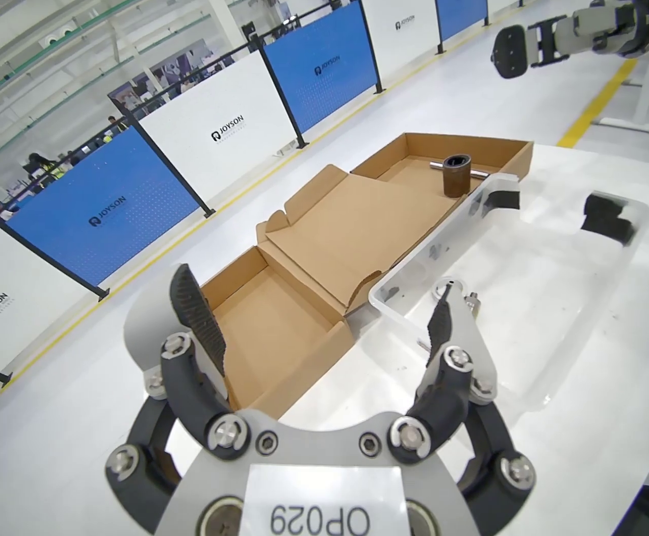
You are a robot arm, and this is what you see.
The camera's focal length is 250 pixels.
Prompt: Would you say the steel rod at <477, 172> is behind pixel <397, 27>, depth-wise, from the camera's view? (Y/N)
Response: N

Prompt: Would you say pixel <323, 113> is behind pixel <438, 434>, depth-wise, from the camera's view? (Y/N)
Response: Y

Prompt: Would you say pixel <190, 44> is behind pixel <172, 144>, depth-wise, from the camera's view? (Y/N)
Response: Y

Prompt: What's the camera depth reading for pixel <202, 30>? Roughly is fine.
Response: Approx. 9 ft

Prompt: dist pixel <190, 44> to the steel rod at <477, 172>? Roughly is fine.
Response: Approx. 13 ft

